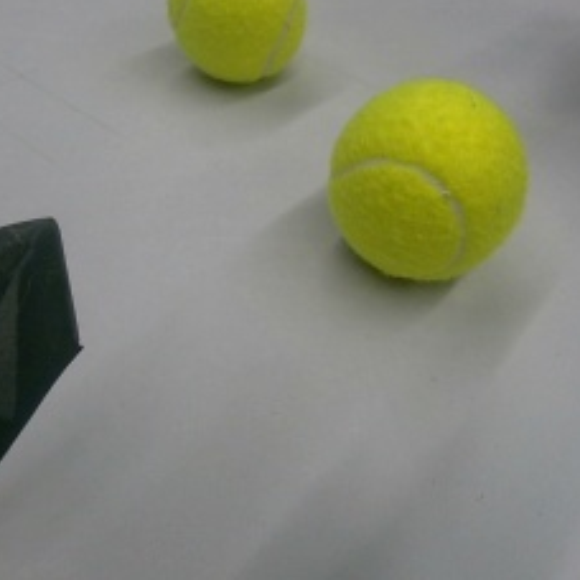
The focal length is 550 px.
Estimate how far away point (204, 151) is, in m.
0.240
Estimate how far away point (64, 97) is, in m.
0.258
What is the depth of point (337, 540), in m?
0.137
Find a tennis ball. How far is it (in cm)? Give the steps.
Pixel: (428, 179)
Endpoints: (355, 251), (497, 109)
Apparent size = √((497 − 355)² + (251 − 109)²) = 201 px
Actual size ≈ 6.1 cm
Depth = focal length × actual size / apparent size = 550 × 6.1 / 201 = 16.7 cm
